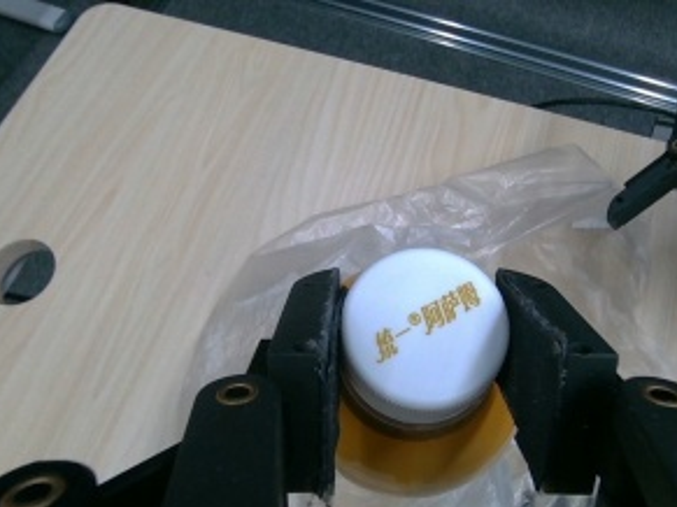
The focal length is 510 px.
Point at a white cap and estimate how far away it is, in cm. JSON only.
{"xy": [424, 317], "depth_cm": 9.2}
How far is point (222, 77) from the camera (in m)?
0.410
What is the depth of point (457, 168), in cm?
37.8
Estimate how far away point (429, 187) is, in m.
0.338
